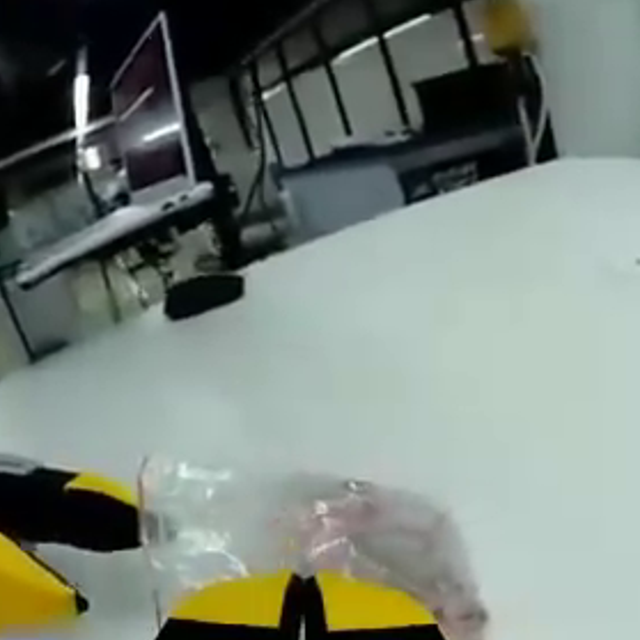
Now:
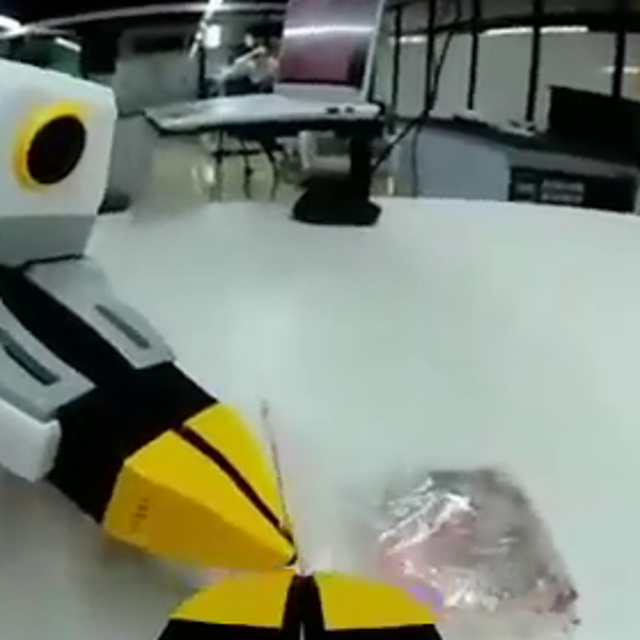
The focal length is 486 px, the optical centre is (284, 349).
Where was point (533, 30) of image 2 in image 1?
[378, 39]
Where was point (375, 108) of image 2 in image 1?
[210, 186]
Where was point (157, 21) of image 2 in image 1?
[34, 162]
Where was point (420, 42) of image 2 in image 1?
[282, 91]
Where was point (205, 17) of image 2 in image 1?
[78, 142]
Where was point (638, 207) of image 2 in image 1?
[532, 159]
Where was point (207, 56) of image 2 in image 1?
[92, 178]
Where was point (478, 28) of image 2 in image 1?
[328, 58]
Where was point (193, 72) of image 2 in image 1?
[85, 198]
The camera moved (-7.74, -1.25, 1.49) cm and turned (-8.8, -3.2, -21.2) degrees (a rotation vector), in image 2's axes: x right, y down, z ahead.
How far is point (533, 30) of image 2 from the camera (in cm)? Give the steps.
Match in image 1: (378, 39)
Lens distortion: too large to triangulate
Estimated depth ≈ 303.5 cm
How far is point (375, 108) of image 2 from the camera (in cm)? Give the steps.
Match in image 1: (210, 186)
Lens distortion: too large to triangulate
Estimated depth ≈ 52.9 cm
